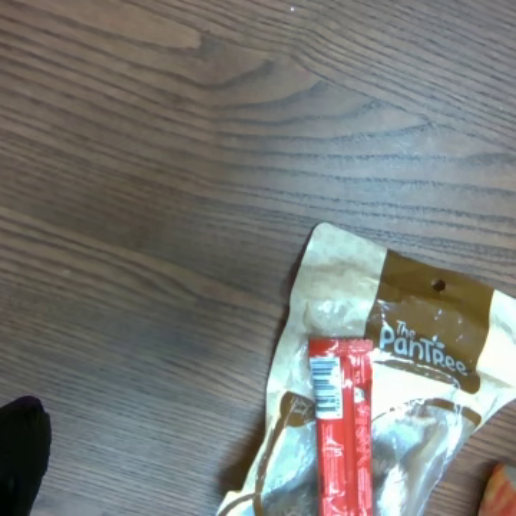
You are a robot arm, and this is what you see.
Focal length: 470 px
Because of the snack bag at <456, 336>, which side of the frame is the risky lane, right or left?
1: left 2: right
2
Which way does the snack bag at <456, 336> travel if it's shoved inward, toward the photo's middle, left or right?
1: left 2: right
1
